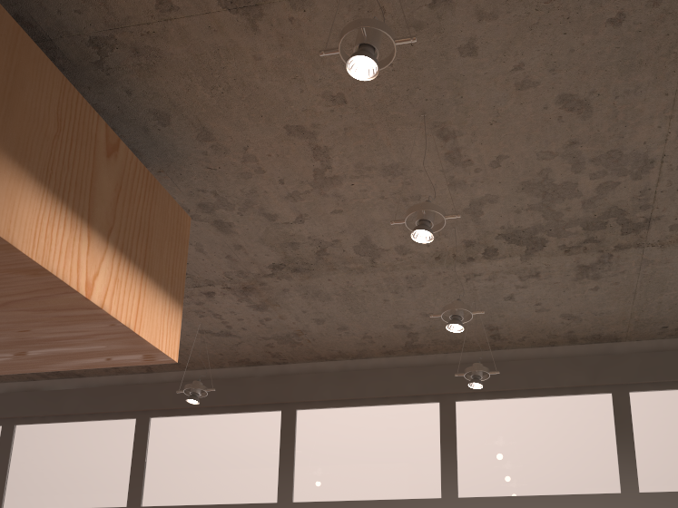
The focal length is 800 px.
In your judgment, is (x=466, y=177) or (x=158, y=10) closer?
(x=158, y=10)

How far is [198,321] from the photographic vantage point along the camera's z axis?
4575 millimetres

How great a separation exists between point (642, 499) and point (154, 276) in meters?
3.05

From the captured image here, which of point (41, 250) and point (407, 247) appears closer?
point (41, 250)

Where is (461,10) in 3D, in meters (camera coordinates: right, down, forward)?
(0.35, -0.69, 2.37)

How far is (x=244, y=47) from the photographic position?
100 inches

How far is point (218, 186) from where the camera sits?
3264 mm

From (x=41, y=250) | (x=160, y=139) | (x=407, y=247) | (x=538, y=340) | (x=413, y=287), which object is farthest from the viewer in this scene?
(x=538, y=340)

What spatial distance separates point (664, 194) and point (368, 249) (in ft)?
4.22

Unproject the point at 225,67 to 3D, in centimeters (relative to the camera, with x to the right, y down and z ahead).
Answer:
(-35, -58, 263)

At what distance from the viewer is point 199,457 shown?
508 cm

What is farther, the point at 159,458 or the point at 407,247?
the point at 159,458

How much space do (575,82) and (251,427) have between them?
3236mm

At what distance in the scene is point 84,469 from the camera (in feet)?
17.2

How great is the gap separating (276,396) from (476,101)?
113 inches

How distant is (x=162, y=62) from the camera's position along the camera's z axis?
8.59ft

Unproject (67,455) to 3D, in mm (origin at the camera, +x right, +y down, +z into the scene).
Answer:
(-1823, 1352, 5330)

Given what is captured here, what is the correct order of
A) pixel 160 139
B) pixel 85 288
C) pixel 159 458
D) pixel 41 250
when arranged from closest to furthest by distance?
pixel 41 250, pixel 85 288, pixel 160 139, pixel 159 458

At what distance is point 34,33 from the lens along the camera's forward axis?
252cm

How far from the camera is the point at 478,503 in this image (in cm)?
448

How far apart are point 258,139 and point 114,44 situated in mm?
605

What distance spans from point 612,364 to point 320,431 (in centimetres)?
182

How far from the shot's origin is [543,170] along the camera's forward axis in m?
3.08
